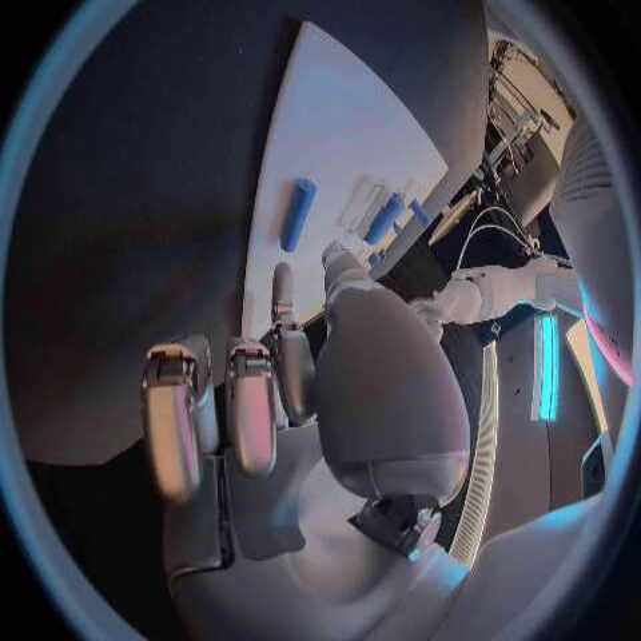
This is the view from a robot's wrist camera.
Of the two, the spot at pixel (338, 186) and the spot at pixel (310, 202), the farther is the spot at pixel (338, 186).
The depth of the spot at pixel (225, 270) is 13.3 centimetres.
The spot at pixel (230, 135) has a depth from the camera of 6.4 centimetres.
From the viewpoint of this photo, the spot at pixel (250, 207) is 10.8 centimetres away.
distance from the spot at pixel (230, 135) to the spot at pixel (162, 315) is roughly 11.6 centimetres
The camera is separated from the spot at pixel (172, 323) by 12.6 centimetres.
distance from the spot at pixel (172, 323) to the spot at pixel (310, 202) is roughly 13.7 centimetres
